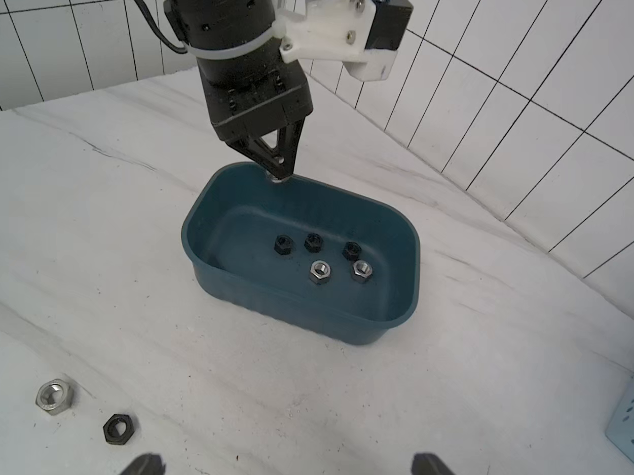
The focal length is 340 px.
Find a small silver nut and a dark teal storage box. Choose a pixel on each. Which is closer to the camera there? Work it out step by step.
Small silver nut: pixel (55, 395), depth ≈ 29.7 cm
Dark teal storage box: pixel (248, 209), depth ≈ 45.4 cm
Comparison: 29.7 < 45.4
Closer: small silver nut
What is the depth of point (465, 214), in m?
0.537
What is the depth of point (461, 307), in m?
0.427
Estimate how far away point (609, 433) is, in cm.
35.2
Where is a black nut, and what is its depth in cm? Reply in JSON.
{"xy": [116, 437], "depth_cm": 28.0}
